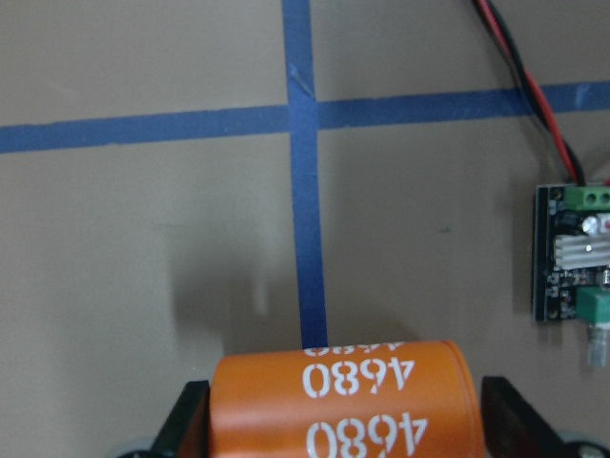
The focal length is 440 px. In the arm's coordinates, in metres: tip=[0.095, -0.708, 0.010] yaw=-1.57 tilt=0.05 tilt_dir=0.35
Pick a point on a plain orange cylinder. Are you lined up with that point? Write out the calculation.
Plain orange cylinder: at (382, 400)
Where the gripper would land: (341, 389)
Gap right in the image ≈ 0.011 m
Gap up in the image ≈ 0.010 m (measured parallel to the ground, though from here the point appears below the landing spot)
Image right, in the arm's axes = (cos(yaw), sin(yaw)) = (cos(-1.57), sin(-1.57)) = (0.001, -1.000)
Image up, in the arm's axes = (-sin(yaw), cos(yaw)) = (1.000, 0.001)
Move = gap right * image right + gap up * image up = 0.011 * (0.001, -1.000) + 0.010 * (1.000, 0.001) = (0.010, -0.011) m
Target = tip + move = (0.095, -0.708) + (0.010, -0.011) = (0.105, -0.719) m
Distance to move = sqrt(0.010^2 + (-0.011)^2) = 0.015 m
Lined up (within 0.02 m)? 0.015 < 0.02, so yes
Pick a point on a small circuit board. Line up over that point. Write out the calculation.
Small circuit board: at (573, 214)
Where the gripper would land: (341, 389)
Gap right in the image ≈ 0.082 m
Gap up in the image ≈ 0.062 m
Image right, in the arm's axes = (cos(yaw), sin(yaw)) = (cos(-1.57), sin(-1.57)) = (0.001, -1.000)
Image up, in the arm's axes = (-sin(yaw), cos(yaw)) = (1.000, 0.001)
Move = gap right * image right + gap up * image up = 0.082 * (0.001, -1.000) + 0.062 * (1.000, 0.001) = (0.062, -0.082) m
Target = tip + move = (0.095, -0.708) + (0.062, -0.082) = (0.157, -0.790) m
Distance to move = sqrt(0.062^2 + (-0.082)^2) = 0.103 m
Lined up already (within 0.02 m)? 0.103 >= 0.02, so no
